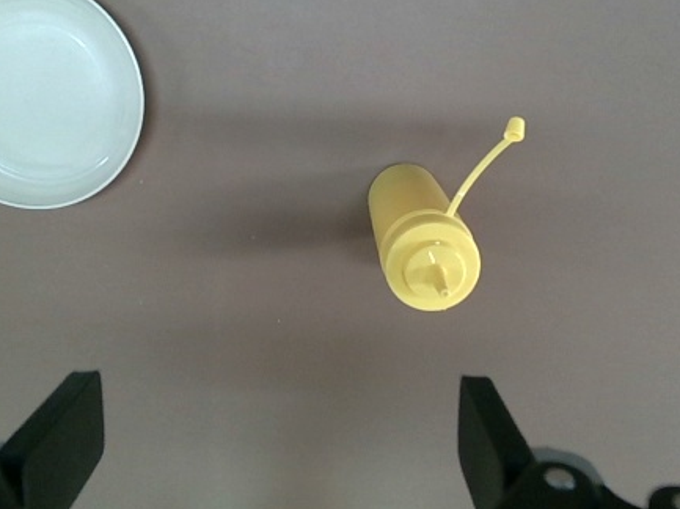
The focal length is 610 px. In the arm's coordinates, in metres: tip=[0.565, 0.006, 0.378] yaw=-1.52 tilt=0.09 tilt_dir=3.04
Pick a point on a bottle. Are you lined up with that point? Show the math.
Bottle: pixel (424, 245)
Where the gripper would land: (314, 148)
Error right in the picture ≈ 0.071 m
Error up in the picture ≈ -0.034 m
Picture right, in the arm's axes = (cos(yaw), sin(yaw)) = (cos(-1.52), sin(-1.52)) = (0.051, -0.999)
Picture up, in the arm's axes = (-sin(yaw), cos(yaw)) = (0.999, 0.051)
Move = error right × picture right + error up × picture up = 0.071 × (0.051, -0.999) + (-0.034) × (0.999, 0.051) = (-0.030, -0.073) m
Target = tip + move = (0.565, 0.006) + (-0.030, -0.073) = (0.535, -0.067) m
Length of the move = √((-0.030)² + (-0.073)²) = 0.079 m
Lined up (within 0.02 m)? 0.079 ≥ 0.02, so no
